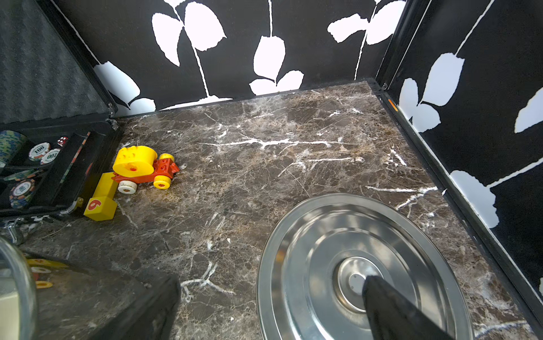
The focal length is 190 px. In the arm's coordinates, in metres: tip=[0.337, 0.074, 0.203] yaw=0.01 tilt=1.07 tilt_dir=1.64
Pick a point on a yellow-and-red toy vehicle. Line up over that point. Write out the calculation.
Yellow-and-red toy vehicle: pixel (138, 168)
Where the gripper would land: (282, 303)
Gap right in the image ≈ -0.239 m
Gap up in the image ≈ 0.177 m
Image right, in the arm's axes = (cos(yaw), sin(yaw)) = (cos(0.01), sin(0.01)) = (1.000, 0.010)
Image up, in the arm's axes = (-sin(yaw), cos(yaw)) = (-0.010, 1.000)
Move = gap right × image right + gap up × image up = -0.239 × (1.000, 0.010) + 0.177 × (-0.010, 1.000) = (-0.241, 0.175) m
New position = tip + move = (0.337, 0.074) + (-0.241, 0.175) = (0.096, 0.249) m
Length of the move = √((-0.241)² + 0.175²) = 0.298 m
Lined up before the move (within 0.02 m)? 0.298 ≥ 0.02, so no
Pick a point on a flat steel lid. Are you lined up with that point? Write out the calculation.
Flat steel lid: pixel (322, 236)
Where the gripper would land: (282, 303)
Gap right in the image ≈ 0.063 m
Gap up in the image ≈ 0.079 m
Image right, in the arm's axes = (cos(yaw), sin(yaw)) = (cos(0.01), sin(0.01)) = (1.000, 0.010)
Image up, in the arm's axes = (-sin(yaw), cos(yaw)) = (-0.010, 1.000)
Move = gap right × image right + gap up × image up = 0.063 × (1.000, 0.010) + 0.079 × (-0.010, 1.000) = (0.062, 0.080) m
New position = tip + move = (0.337, 0.074) + (0.062, 0.080) = (0.399, 0.154) m
Length of the move = √(0.062² + 0.080²) = 0.101 m
Lined up (within 0.02 m)? 0.101 ≥ 0.02, so no
